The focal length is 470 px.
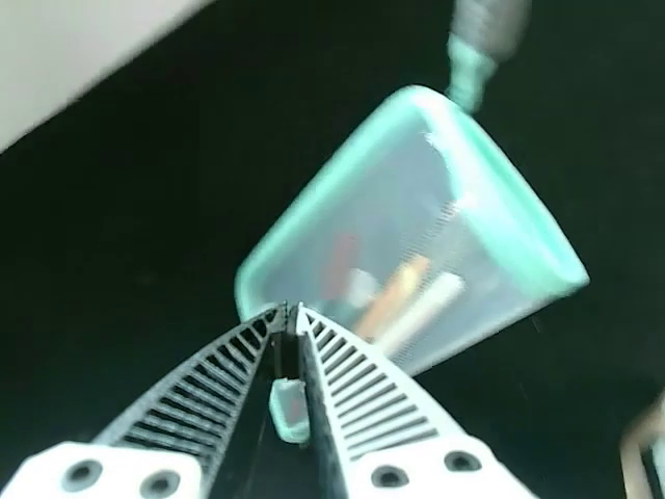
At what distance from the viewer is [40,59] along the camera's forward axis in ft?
1.366

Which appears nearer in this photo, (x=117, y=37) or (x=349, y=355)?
(x=349, y=355)

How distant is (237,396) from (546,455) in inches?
10.97

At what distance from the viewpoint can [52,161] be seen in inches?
15.46

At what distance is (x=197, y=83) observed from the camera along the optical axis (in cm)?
39.8

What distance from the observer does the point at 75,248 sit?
372 millimetres

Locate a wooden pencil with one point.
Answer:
(390, 296)

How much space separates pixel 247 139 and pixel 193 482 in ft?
1.094

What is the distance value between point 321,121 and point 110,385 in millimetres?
253

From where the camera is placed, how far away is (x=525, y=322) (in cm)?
32.4

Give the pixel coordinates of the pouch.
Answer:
(416, 208)

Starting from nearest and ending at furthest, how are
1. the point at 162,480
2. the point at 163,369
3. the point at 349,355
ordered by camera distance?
the point at 162,480, the point at 349,355, the point at 163,369

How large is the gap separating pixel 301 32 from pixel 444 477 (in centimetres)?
39.6

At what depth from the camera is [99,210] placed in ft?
1.240

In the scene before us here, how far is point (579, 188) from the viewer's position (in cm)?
34.5

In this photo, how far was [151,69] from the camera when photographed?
0.407 m

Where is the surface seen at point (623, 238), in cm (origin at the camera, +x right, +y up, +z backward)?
(21.2, 0.3, -33.3)

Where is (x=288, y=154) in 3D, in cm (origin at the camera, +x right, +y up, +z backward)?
(-2.6, 7.0, -37.3)

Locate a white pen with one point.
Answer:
[431, 301]

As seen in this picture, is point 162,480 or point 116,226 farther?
point 116,226
